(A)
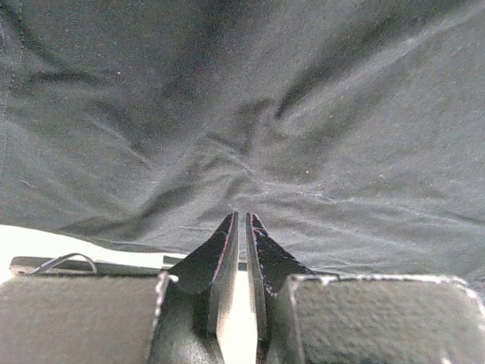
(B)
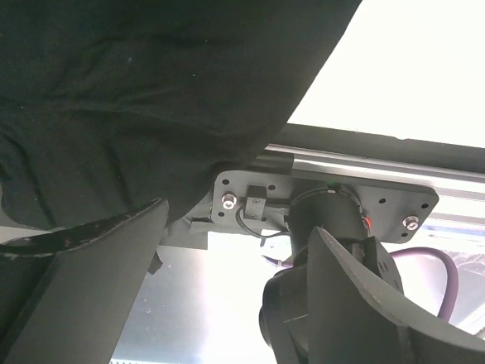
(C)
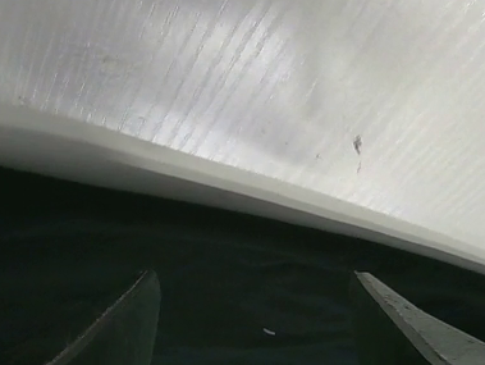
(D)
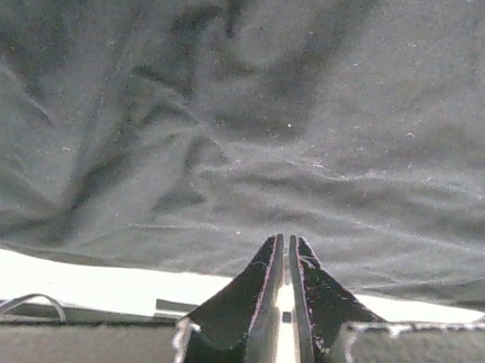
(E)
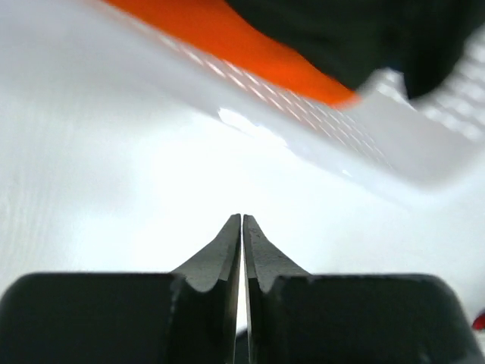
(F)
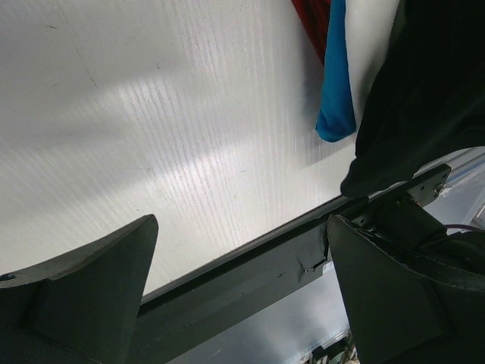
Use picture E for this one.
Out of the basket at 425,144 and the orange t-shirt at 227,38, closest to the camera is the orange t-shirt.
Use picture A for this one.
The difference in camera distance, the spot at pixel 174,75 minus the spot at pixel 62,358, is 12 cm.
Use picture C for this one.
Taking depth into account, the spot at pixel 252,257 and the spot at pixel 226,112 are 6 cm apart.
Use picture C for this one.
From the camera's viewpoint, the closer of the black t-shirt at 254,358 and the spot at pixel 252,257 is the spot at pixel 252,257.
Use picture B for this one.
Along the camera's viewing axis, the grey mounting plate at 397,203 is 27 cm out.
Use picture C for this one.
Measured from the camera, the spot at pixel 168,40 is 14 cm away.
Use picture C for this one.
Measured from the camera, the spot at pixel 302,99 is 15 cm away.
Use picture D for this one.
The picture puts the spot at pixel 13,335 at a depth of 4 cm.
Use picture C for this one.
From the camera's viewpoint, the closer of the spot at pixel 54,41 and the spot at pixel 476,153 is the spot at pixel 54,41.
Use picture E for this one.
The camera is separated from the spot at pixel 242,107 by 23 cm.
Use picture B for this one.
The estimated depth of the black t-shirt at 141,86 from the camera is 21 cm.
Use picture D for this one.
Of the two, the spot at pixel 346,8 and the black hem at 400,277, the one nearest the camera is the spot at pixel 346,8.
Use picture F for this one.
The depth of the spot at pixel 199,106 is 18 cm.
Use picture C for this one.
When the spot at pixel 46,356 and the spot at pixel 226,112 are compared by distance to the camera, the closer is the spot at pixel 46,356.
